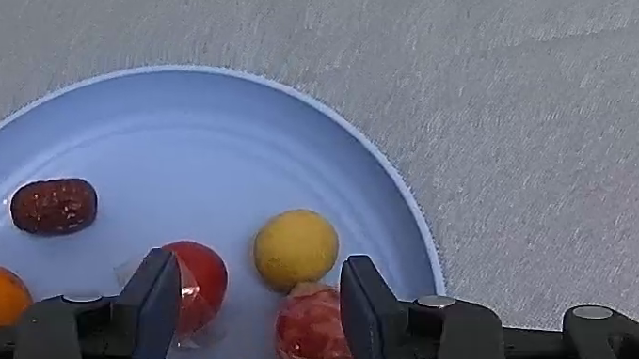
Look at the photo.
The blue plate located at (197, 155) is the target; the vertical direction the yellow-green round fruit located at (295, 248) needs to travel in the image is up.
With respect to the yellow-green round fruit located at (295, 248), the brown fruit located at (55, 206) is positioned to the left in the frame.
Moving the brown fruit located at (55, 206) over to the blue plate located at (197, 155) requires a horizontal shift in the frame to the right.
